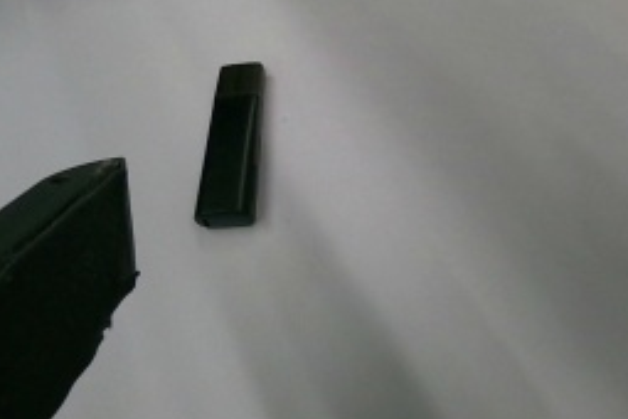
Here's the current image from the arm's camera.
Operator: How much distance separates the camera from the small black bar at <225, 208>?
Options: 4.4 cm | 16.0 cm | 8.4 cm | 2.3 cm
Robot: 16.0 cm
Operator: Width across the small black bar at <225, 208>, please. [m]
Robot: 0.017 m
